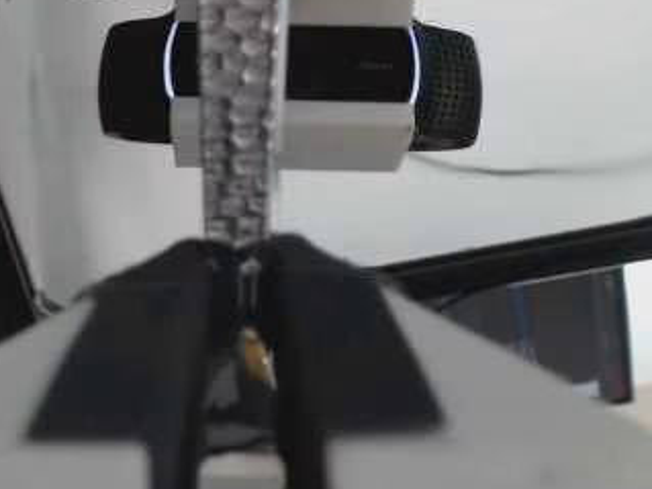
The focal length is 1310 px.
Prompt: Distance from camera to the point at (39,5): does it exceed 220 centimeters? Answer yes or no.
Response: No

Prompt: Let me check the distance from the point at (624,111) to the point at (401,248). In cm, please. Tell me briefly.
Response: Approximately 18.8 centimeters.

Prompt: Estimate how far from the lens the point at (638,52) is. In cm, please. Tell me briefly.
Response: Somewhere near 93.6 centimeters.

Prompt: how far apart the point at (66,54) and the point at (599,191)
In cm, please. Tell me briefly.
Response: Roughly 39.8 centimeters.

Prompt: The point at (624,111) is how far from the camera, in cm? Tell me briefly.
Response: Roughly 94.5 centimeters.

